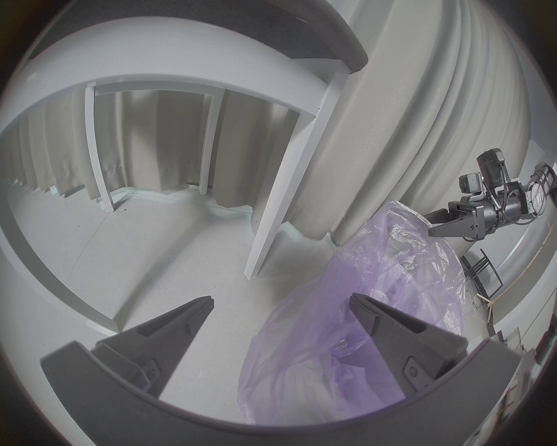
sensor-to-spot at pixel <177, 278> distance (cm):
29.2
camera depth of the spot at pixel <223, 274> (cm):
34.3
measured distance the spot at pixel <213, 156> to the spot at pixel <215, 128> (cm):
9.1
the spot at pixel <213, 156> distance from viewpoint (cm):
43.3
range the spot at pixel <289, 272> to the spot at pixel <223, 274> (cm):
18.2
